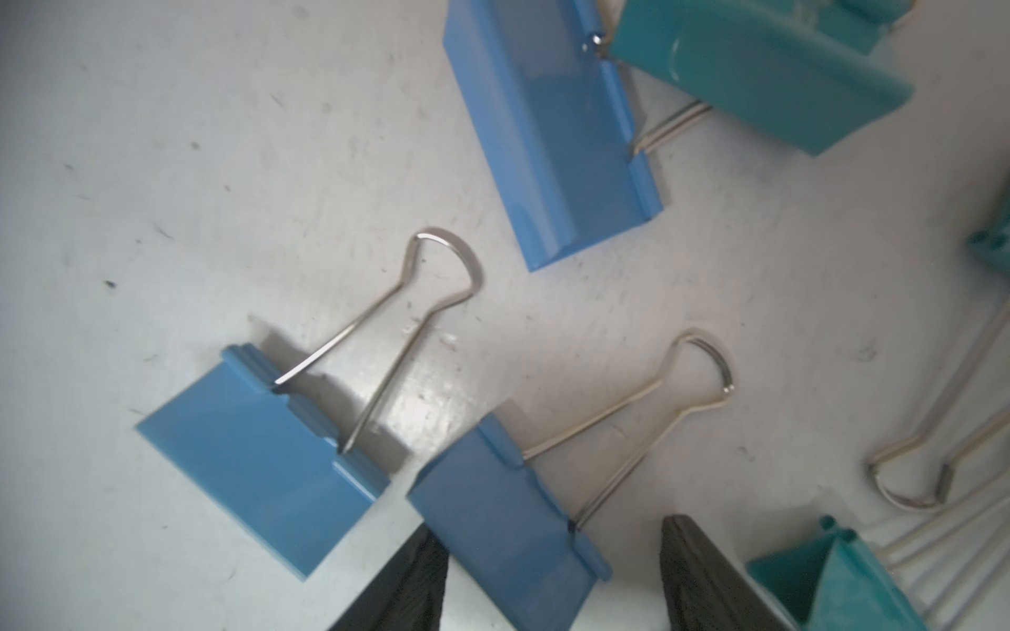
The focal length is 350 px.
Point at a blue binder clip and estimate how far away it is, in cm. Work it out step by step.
Location: (254, 443)
Endpoints: (219, 504), (458, 238)
Apparent size = sqrt((458 - 219)^2 + (504 - 238)^2) = 358 px
True size: about 8.0 cm
Distance from the camera = focal length * true size / apparent size = 350 * 8.0 / 358 = 7.8 cm
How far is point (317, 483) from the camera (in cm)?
8.7
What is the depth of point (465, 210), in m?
0.085
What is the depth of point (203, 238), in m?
0.089
